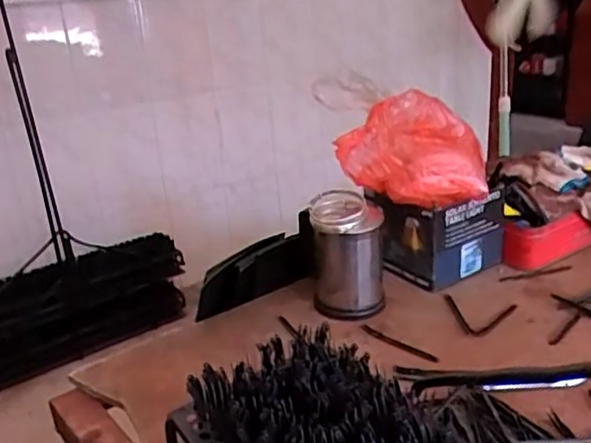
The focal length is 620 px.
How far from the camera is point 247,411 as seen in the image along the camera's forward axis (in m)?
0.397

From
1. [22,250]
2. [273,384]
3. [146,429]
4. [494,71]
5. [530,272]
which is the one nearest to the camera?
[273,384]

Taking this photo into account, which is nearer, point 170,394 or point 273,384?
point 273,384

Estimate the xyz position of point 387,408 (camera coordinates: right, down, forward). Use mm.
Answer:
(57, 117, 390)

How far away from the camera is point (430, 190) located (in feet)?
2.428

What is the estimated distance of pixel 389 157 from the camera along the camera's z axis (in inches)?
29.40

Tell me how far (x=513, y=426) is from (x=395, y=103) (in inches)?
15.14

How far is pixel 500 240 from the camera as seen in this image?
797 mm

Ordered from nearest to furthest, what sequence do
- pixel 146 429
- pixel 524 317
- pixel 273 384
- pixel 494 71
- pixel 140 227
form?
pixel 273 384 → pixel 146 429 → pixel 524 317 → pixel 140 227 → pixel 494 71

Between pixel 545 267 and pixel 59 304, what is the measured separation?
123.3 cm

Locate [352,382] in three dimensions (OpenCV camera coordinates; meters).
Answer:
(0.038, 0.108, 0.420)

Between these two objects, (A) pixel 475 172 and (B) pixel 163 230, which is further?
(B) pixel 163 230

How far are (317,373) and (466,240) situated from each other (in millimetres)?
397

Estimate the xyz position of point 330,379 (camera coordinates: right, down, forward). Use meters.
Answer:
(0.024, 0.107, 0.424)

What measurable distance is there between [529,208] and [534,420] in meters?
0.361

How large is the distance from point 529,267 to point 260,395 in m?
0.517

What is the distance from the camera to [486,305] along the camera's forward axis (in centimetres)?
71.7

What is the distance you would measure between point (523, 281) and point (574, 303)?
7.7 cm

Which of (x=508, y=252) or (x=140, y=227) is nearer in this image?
(x=508, y=252)

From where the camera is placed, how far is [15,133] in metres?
1.305

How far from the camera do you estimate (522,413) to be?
1.791 ft

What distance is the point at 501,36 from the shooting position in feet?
6.494

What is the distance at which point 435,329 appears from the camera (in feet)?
2.279
